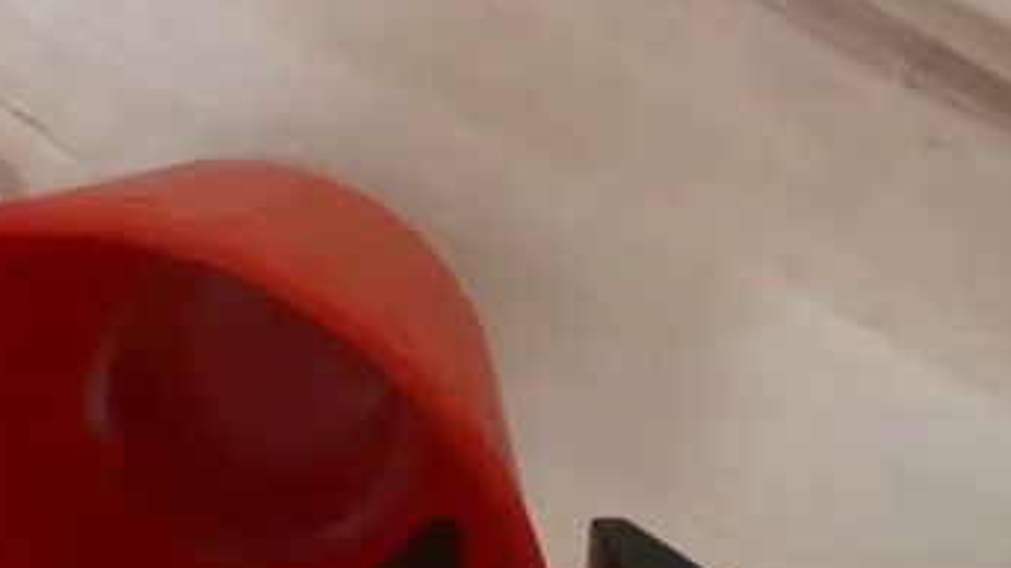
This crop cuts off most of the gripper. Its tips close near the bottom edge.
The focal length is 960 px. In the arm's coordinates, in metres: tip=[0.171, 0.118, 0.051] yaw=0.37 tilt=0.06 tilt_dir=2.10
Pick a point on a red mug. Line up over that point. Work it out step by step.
Red mug: pixel (72, 519)
Going straight down, the gripper lands at: (542, 553)
Error right in the image ≈ -0.072 m
Error up in the image ≈ -0.016 m, after correcting for the viewing angle (in raw pixels, the point is above the landing spot)
Image right, in the arm's axes = (cos(yaw), sin(yaw)) = (cos(0.37), sin(0.37)) = (0.932, 0.362)
Image up, in the arm's axes = (-sin(yaw), cos(yaw)) = (-0.362, 0.932)
Move = error right · image right + error up · image up = -0.072 · (0.932, 0.362) + (-0.016) · (-0.362, 0.932) = (-0.061, -0.041) m
Goal = tip + move = (0.171, 0.118) + (-0.061, -0.041) = (0.110, 0.077) m
Distance to move = √((-0.061)² + (-0.041)²) = 0.073 m
Lined up before moving (within 0.02 m)? 0.073 ≥ 0.02, so no
